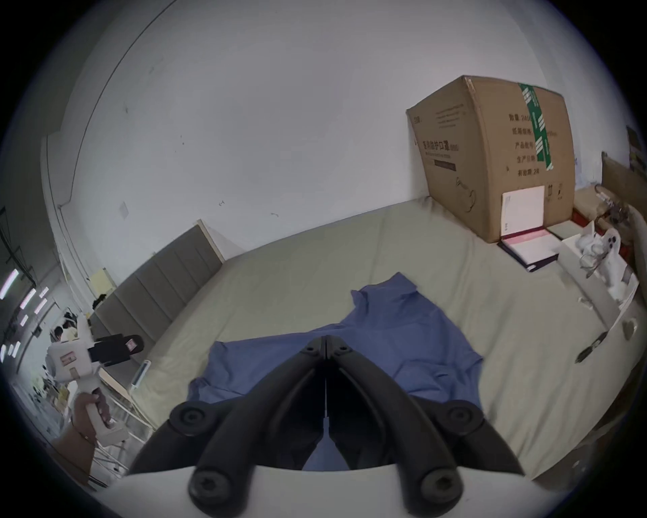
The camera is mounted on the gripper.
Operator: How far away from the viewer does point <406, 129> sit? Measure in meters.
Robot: 0.810
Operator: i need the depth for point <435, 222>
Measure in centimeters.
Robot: 67.2
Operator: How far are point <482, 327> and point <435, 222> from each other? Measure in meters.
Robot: 0.506
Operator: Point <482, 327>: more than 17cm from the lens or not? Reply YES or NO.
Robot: YES
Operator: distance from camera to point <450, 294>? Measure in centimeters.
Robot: 37.9
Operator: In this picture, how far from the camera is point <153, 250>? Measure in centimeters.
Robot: 149.6
